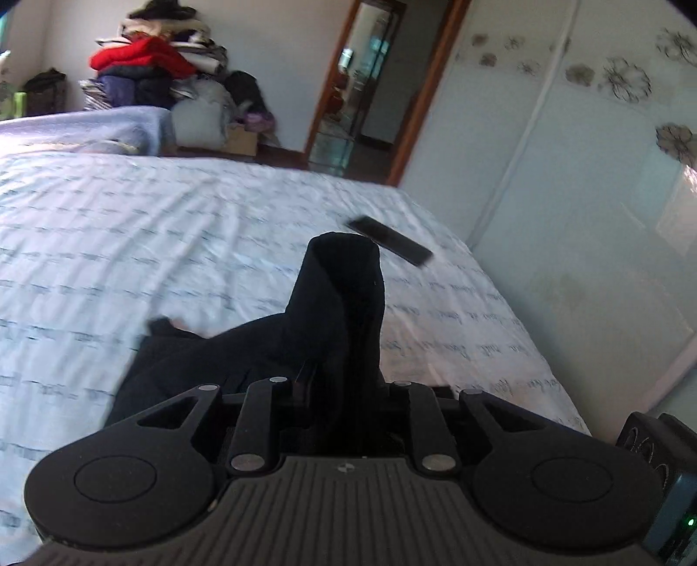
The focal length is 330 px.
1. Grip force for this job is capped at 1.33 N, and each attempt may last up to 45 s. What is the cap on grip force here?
1.33 N
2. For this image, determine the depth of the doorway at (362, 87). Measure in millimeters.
3731
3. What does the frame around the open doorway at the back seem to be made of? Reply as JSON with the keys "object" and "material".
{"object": "door frame", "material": "wood"}
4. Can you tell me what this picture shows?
A black gripper is over a dark piece of fabric on a bed with a pale patterned sheet, with a dark phone-like object lying nearby and a heap of folded clothes near a doorway behind.
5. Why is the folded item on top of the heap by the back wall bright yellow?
It isn't yellow; the bright folded item near the top of the heap is red, with a dark one above it.
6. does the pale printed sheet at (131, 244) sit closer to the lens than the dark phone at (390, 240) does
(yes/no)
yes
